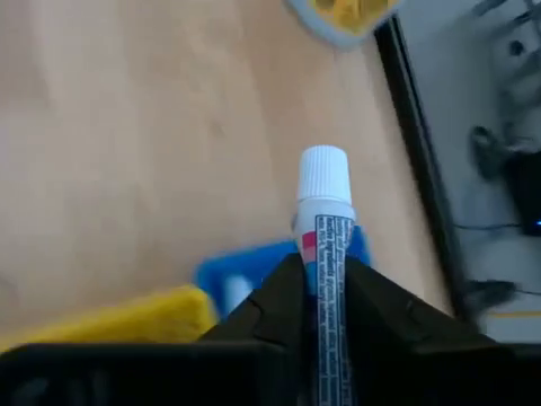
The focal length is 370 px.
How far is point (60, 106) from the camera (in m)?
0.210
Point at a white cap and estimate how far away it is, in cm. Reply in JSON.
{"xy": [322, 162], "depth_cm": 10.6}
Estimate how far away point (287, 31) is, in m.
0.315
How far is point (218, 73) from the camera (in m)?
0.270
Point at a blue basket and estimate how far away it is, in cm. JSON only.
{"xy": [250, 263], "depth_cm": 21.9}
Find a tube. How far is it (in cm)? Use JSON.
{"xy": [322, 224], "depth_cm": 9.5}
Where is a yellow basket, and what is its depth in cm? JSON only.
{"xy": [165, 317], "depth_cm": 18.2}
